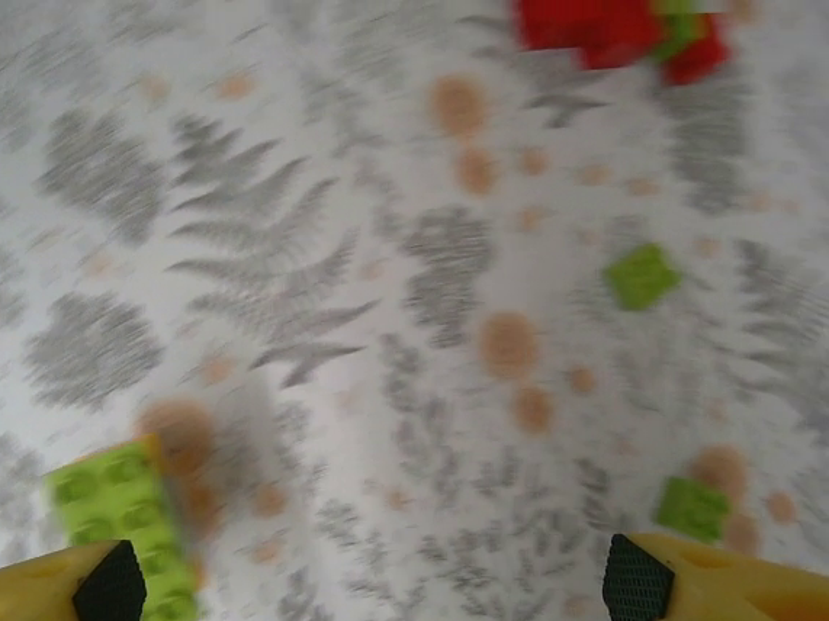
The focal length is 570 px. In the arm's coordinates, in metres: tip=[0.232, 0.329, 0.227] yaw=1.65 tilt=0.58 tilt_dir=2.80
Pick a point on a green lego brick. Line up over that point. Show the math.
Green lego brick: at (108, 496)
Going straight down, the gripper lands at: (265, 450)
Error right in the image ≈ -0.061 m
Error up in the image ≈ -0.004 m
Image right, in the arm's axes = (cos(yaw), sin(yaw)) = (cos(1.65), sin(1.65)) = (-0.079, 0.997)
Image up, in the arm's axes = (-sin(yaw), cos(yaw)) = (-0.997, -0.079)
Move = error right × image right + error up × image up = -0.061 × (-0.079, 0.997) + (-0.004) × (-0.997, -0.079) = (0.009, -0.061) m
Target = tip + move = (0.232, 0.329) + (0.009, -0.061) = (0.241, 0.268) m
Length of the move = √(0.009² + (-0.061)²) = 0.062 m
Lined up to begin with (within 0.02 m)? 0.062 ≥ 0.02, so no
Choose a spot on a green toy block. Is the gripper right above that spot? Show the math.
Green toy block: at (694, 508)
Going straight down, the gripper lands at: (265, 450)
Error right in the image ≈ 0.253 m
Error up in the image ≈ -0.043 m
Image right, in the arm's axes = (cos(yaw), sin(yaw)) = (cos(1.65), sin(1.65)) = (-0.079, 0.997)
Image up, in the arm's axes = (-sin(yaw), cos(yaw)) = (-0.997, -0.079)
Move = error right × image right + error up × image up = 0.253 × (-0.079, 0.997) + (-0.043) × (-0.997, -0.079) = (0.023, 0.256) m
Target = tip + move = (0.232, 0.329) + (0.023, 0.256) = (0.255, 0.585) m
Length of the move = √(0.023² + 0.256²) = 0.257 m
Lined up (within 0.02 m)? 0.257 ≥ 0.02, so no
